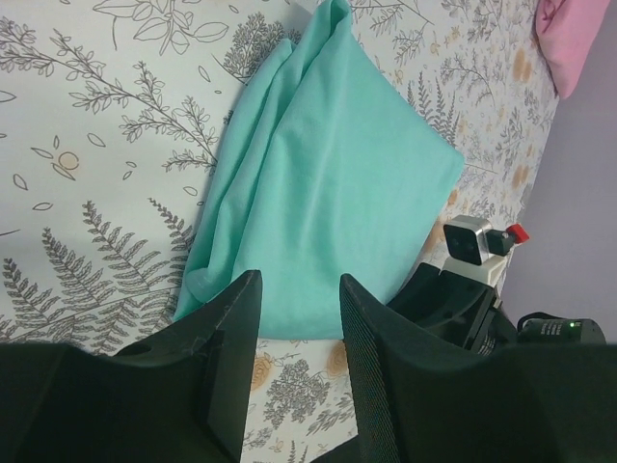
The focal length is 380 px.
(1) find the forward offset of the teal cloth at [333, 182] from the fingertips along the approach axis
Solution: 0.097 metres
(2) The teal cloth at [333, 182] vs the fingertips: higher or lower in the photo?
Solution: higher
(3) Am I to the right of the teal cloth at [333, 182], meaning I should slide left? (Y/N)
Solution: N
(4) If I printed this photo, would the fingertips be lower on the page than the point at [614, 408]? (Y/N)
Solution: N
